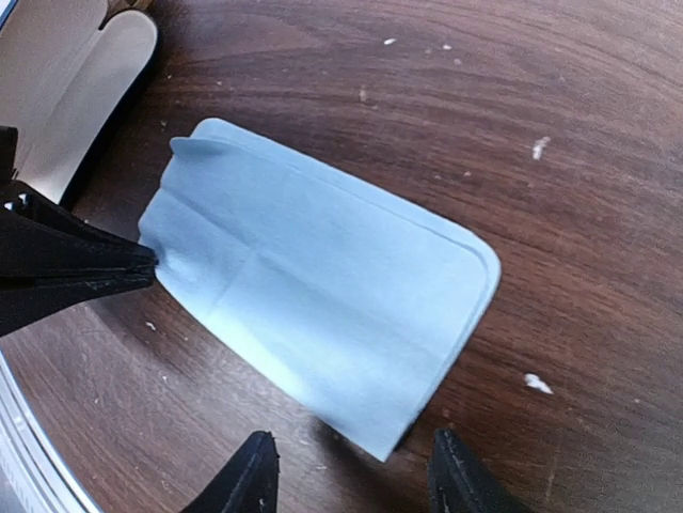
Operator: Quick one: depth of the point at (465,24) in inches? Roughly is fine. Answer in a sentence.
Robot: The depth is 4 inches.
Operator: Depth reading at the point at (600,232) in inches? Roughly is fine. Tell me briefly.
Robot: Roughly 3 inches from the viewpoint.
Operator: Guess how far the point at (163,331) is from the lens. (Unit: inches) Roughly is fine. Tell me briefly.
Robot: Approximately 5 inches.
